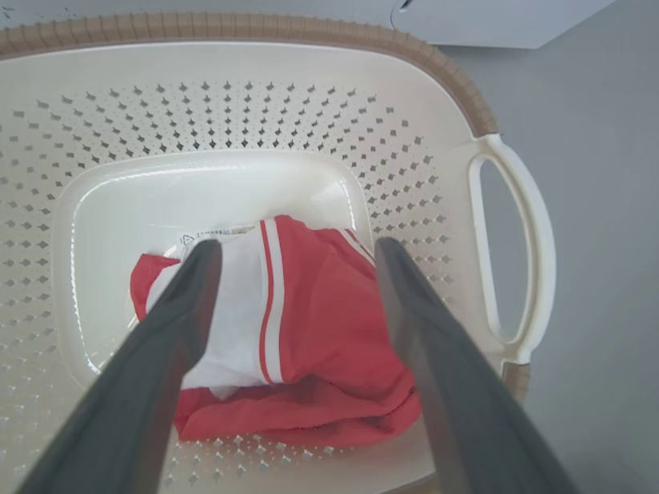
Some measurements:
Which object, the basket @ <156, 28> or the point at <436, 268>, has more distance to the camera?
It's the point at <436, 268>.
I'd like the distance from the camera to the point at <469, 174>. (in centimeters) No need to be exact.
About 23 cm from the camera.
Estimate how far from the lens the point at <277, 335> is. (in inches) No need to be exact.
Approximately 10 in.
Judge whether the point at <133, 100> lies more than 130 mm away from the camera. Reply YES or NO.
YES
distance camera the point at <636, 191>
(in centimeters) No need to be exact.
I'd say 43 cm.
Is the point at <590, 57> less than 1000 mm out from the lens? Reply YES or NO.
YES
